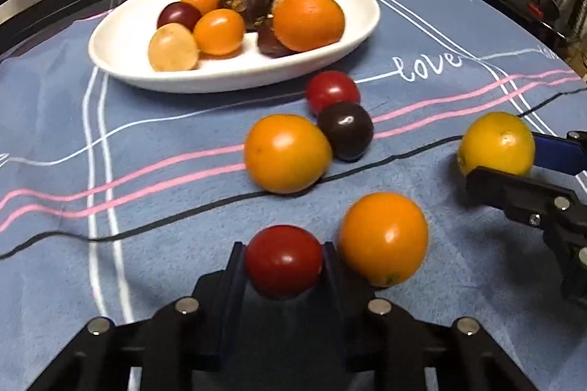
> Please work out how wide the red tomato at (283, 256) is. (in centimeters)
3 cm
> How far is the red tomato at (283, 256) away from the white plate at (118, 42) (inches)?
9 in
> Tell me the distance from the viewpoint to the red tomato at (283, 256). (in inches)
4 in
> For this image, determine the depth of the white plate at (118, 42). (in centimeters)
22 cm
